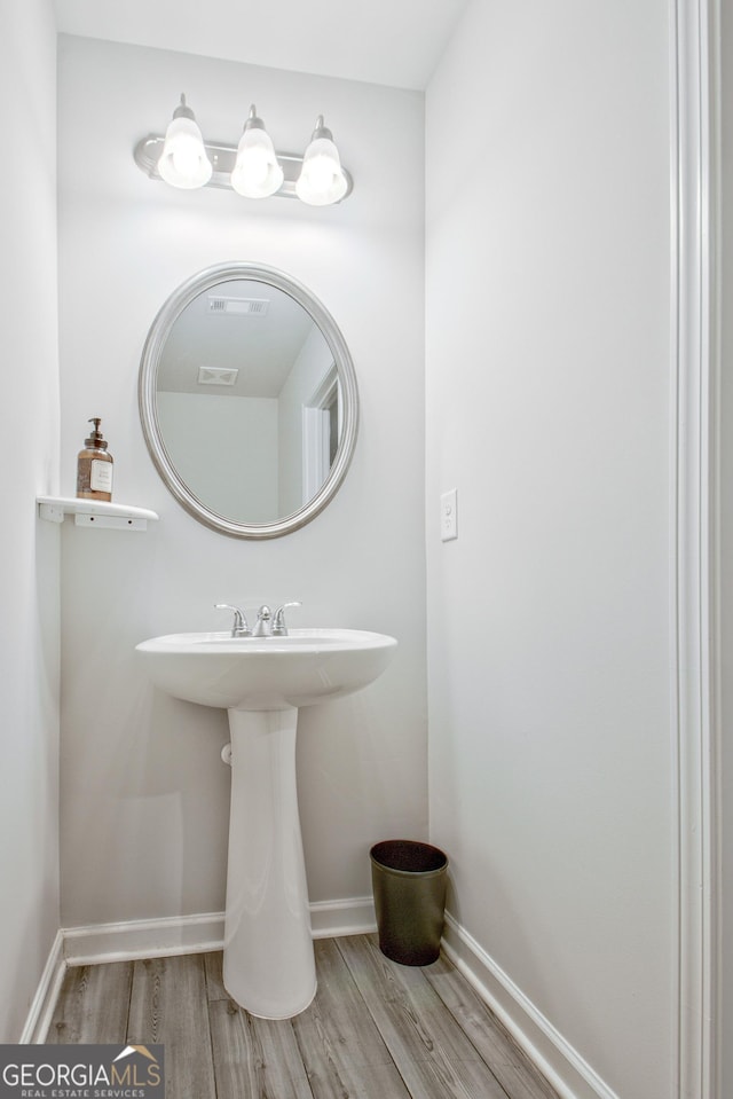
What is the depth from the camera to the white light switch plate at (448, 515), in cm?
189.5
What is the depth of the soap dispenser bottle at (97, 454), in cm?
175.9
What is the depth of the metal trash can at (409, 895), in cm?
175.4
